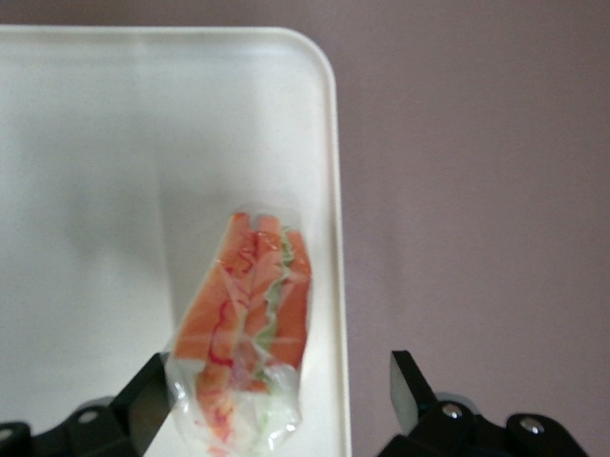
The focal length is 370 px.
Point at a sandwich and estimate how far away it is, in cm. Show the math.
Location: (250, 315)
Edge pixels: (180, 330), (305, 342)
Apparent size = √((305 - 180)² + (342 - 330)²) = 126 px
True size ≈ 4.9 cm
Depth = focal length × true size / apparent size = 370 × 4.9 / 126 = 14.4 cm
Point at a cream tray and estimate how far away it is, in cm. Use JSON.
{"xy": [114, 143], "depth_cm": 21.3}
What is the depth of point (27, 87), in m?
0.206
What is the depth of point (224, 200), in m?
0.223
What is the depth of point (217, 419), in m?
0.131
